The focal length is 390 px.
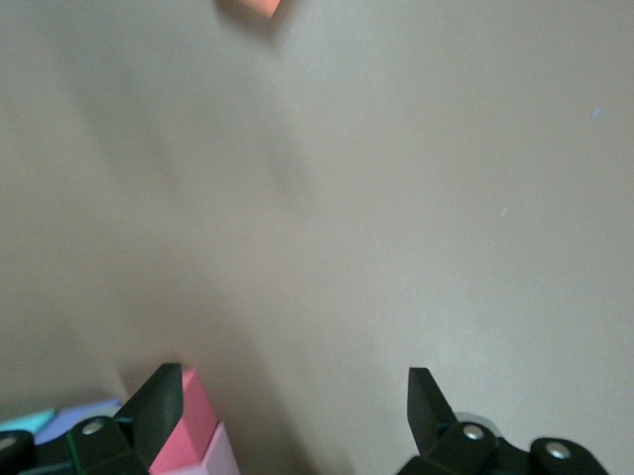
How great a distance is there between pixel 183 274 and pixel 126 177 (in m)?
0.10

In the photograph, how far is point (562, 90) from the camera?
1.099ft

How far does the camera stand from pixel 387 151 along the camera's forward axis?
1.129 ft

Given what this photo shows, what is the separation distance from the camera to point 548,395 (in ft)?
1.22

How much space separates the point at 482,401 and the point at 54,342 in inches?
16.59

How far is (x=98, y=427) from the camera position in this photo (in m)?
0.10

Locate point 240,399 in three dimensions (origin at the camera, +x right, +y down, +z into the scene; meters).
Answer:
(-0.079, 0.155, 0.376)

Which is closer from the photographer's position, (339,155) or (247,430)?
(339,155)

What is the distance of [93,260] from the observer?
0.36 meters

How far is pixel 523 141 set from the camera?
0.34m

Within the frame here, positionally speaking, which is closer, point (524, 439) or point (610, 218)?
point (610, 218)

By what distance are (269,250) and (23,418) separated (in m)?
0.30

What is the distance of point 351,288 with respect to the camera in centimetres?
36.1

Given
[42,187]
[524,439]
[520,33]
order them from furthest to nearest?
[524,439], [42,187], [520,33]

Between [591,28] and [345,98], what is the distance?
21.9cm

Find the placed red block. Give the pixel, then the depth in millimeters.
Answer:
(196, 411), 345 millimeters

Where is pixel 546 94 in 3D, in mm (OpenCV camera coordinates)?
(200, -130, 336)

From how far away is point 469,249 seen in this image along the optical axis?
13.95 inches
